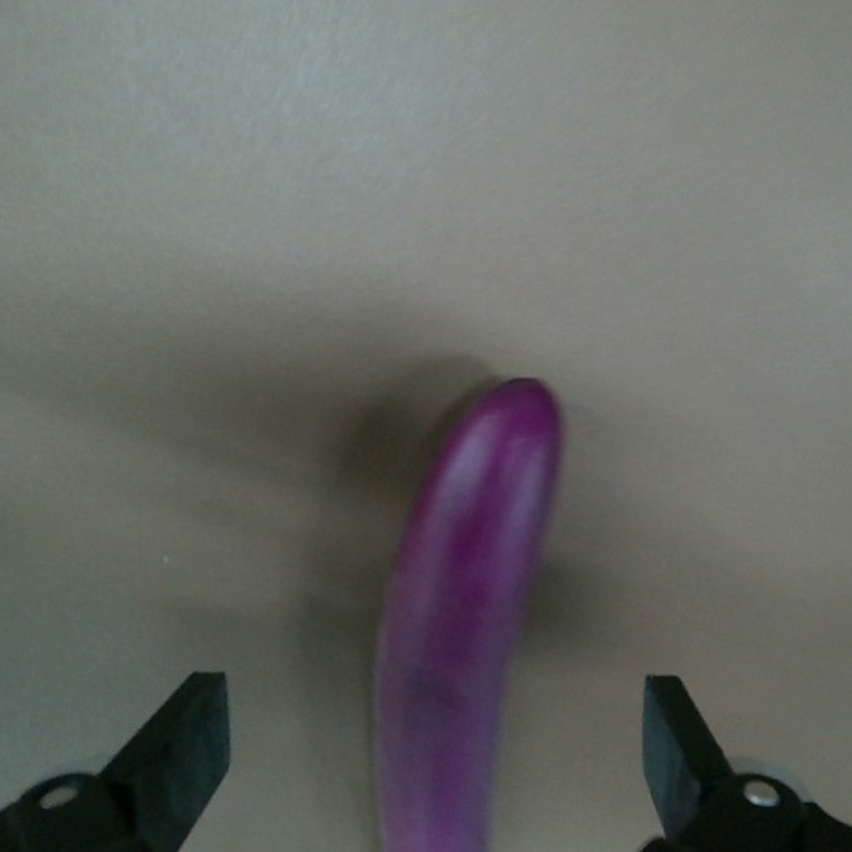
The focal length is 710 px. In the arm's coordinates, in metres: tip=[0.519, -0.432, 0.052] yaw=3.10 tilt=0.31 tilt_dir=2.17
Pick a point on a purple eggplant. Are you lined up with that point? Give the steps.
Purple eggplant: pixel (470, 548)
Going straight down, the gripper lands at: (424, 623)
Offset right in the picture ≈ 0.013 m
Offset up in the picture ≈ 0.022 m
Picture right, in the arm's axes = (cos(yaw), sin(yaw)) = (cos(3.10), sin(3.10)) = (-0.999, 0.042)
Picture up, in the arm's axes = (-sin(yaw), cos(yaw)) = (-0.042, -0.999)
Move = offset right × picture right + offset up × picture up = 0.013 × (-0.999, 0.042) + 0.022 × (-0.042, -0.999) = (-0.014, -0.021) m
Goal = tip + move = (0.519, -0.432) + (-0.014, -0.021) = (0.505, -0.453) m
Length of the move = √((-0.014)² + (-0.021)²) = 0.025 m
Lined up (within 0.02 m)? 0.025 ≥ 0.02, so no
